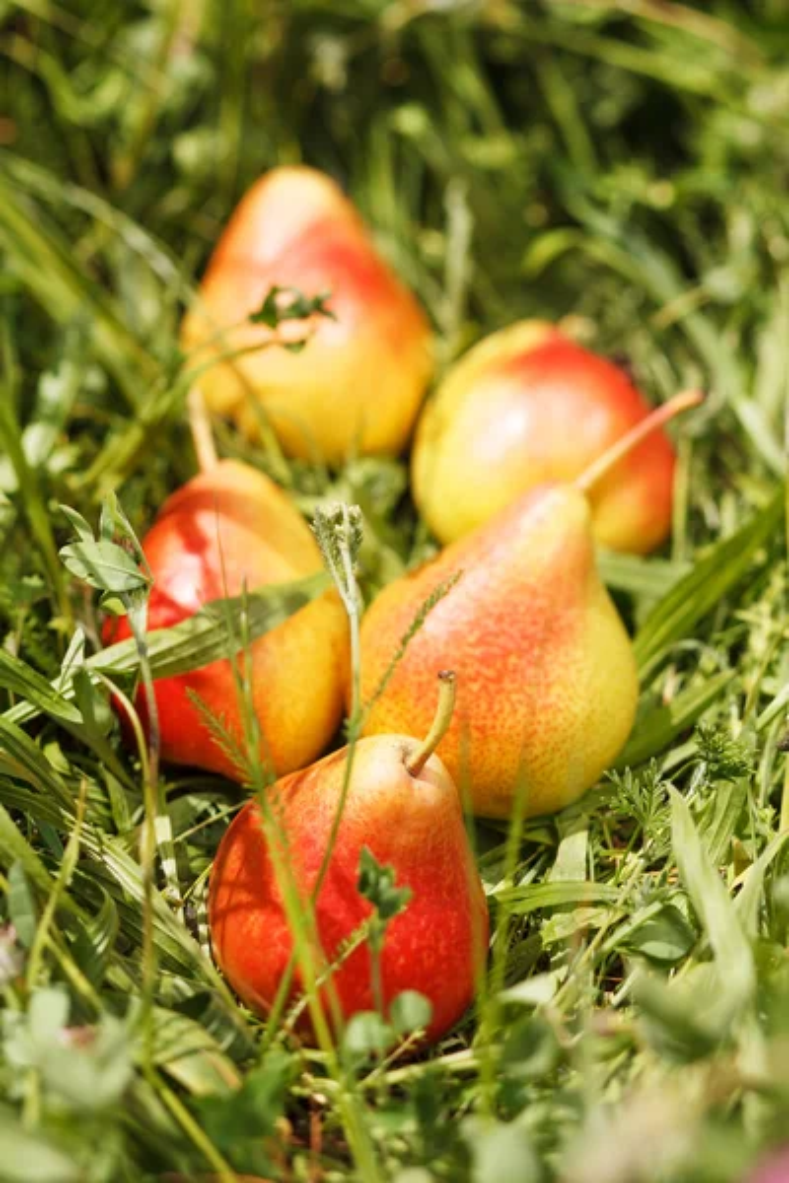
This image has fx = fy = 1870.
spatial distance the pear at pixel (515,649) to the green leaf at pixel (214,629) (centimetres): 6
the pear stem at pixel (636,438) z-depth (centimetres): 45
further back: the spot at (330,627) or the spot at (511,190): spot at (511,190)
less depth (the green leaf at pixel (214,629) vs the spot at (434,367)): green leaf at pixel (214,629)
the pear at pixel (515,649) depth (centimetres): 40
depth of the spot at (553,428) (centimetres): 47
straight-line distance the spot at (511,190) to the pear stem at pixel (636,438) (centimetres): 14
